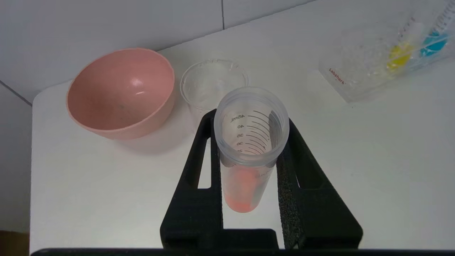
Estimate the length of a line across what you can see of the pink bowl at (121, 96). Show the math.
Actual size ≈ 15.0 cm
Opposite edges: (67, 95), (174, 92)
Apparent size = √((174 − 67)² + (95 − 92)²) = 107 px
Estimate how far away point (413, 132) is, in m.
0.339
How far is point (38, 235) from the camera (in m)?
0.300
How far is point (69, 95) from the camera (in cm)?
31.1
